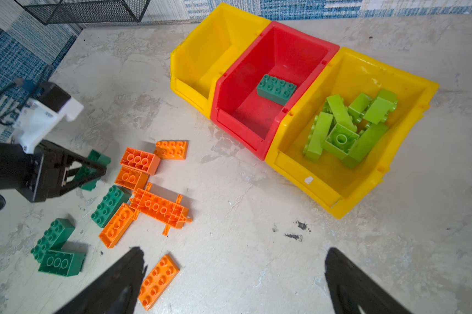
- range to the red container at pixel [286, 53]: 12.8 inches.
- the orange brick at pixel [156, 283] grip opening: 1.3 inches.
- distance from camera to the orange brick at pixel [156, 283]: 10.7 inches.
